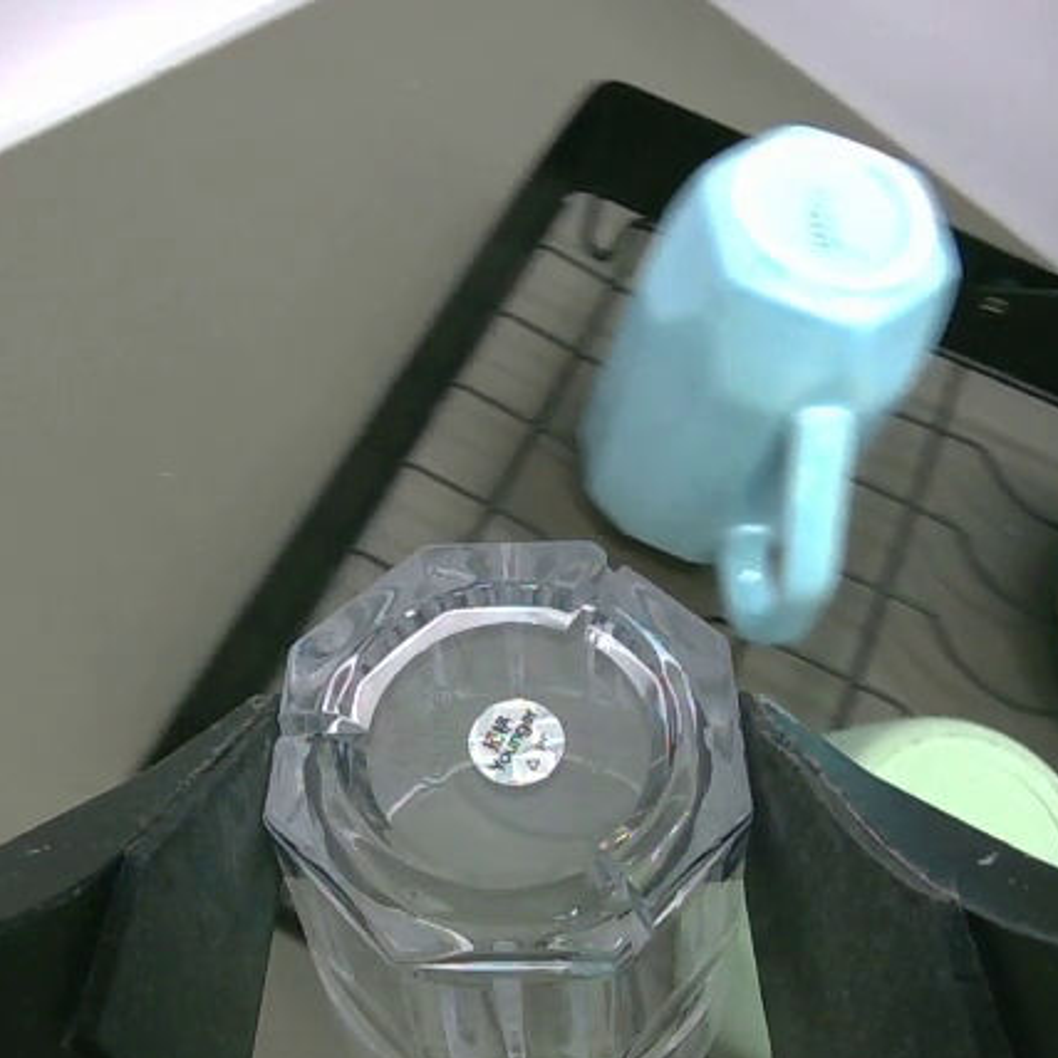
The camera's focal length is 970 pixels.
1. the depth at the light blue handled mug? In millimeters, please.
about 219 mm
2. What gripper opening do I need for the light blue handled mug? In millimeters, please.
about 70 mm
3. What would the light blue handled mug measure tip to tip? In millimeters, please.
about 123 mm
